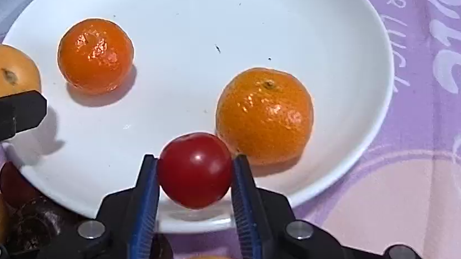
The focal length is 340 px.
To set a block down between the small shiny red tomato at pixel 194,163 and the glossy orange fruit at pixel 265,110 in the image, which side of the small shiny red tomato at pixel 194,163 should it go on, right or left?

right

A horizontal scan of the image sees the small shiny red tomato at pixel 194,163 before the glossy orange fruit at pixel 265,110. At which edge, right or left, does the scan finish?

right

